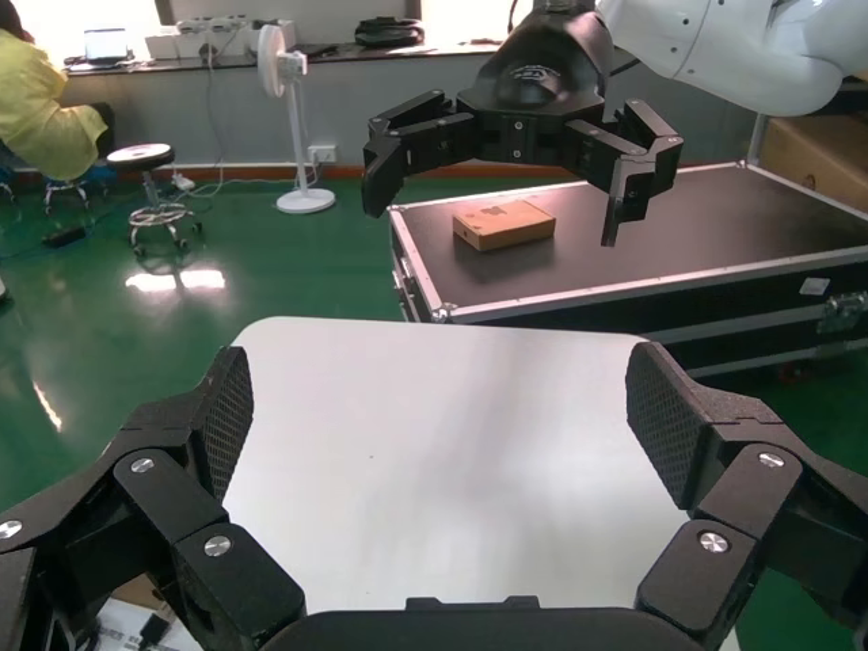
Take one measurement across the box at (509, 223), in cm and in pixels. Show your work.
Real span ≈ 26.7 cm
Opposite edges: (457, 235), (548, 215)
Span in pixels = sqrt((548 - 457)^2 + (235 - 215)^2) = 93 px
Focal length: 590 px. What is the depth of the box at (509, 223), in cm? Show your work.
Distance from the camera = focal length * real span / span in pixels = 590 * 26.7 / 93 = 169.4 cm
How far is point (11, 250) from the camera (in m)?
3.005
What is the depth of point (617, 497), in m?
0.552
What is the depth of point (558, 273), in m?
1.471
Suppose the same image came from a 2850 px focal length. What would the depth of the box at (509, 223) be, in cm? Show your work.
Distance from the camera = focal length * real span / span in pixels = 2850 * 26.7 / 93 = 818.2 cm
